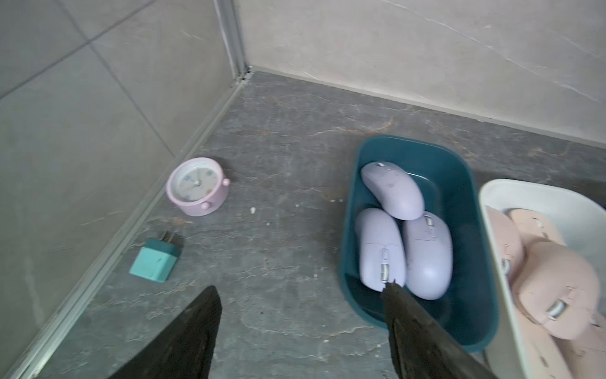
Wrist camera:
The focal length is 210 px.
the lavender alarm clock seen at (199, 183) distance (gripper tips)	0.300 metres
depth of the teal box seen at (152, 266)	0.279 metres
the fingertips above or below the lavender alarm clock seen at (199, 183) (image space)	below
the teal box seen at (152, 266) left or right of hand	left
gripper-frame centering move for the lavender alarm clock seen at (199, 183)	0.166 metres to the left, 0.069 metres down
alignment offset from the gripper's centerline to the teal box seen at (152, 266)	0.197 metres to the left, 0.132 metres down
